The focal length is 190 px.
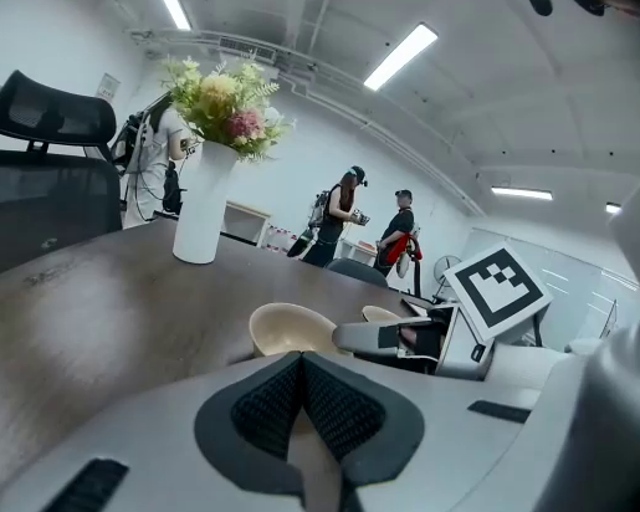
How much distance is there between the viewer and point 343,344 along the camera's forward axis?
7.21 inches

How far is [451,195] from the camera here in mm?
4009

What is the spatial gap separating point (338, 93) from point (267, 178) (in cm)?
192.0

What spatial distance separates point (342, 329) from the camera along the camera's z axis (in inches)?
7.53

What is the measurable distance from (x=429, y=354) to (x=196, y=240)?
0.383 m

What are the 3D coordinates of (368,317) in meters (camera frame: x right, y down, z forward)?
(0.091, 0.113, 0.335)

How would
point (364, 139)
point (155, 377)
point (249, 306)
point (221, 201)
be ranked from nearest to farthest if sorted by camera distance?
point (155, 377) → point (249, 306) → point (221, 201) → point (364, 139)

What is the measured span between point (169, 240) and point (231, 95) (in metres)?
0.344

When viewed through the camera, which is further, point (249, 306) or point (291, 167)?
point (291, 167)

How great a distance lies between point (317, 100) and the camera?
2439 mm

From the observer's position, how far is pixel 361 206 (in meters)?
3.495

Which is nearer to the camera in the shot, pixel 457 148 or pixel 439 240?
pixel 457 148

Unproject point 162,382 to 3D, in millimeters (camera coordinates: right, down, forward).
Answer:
(-129, 107, 106)

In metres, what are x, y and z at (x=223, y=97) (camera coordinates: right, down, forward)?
(-0.141, -0.247, 0.215)

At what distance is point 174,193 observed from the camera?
7.213ft

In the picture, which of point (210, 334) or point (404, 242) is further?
point (404, 242)

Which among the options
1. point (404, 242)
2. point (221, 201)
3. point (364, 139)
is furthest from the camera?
point (364, 139)

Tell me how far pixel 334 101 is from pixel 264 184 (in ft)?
5.686

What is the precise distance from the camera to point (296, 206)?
10.403ft

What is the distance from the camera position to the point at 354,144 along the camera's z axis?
3.153m

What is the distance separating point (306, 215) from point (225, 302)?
3.107m

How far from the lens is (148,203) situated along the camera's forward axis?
37.38 inches

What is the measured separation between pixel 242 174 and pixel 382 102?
281.3cm
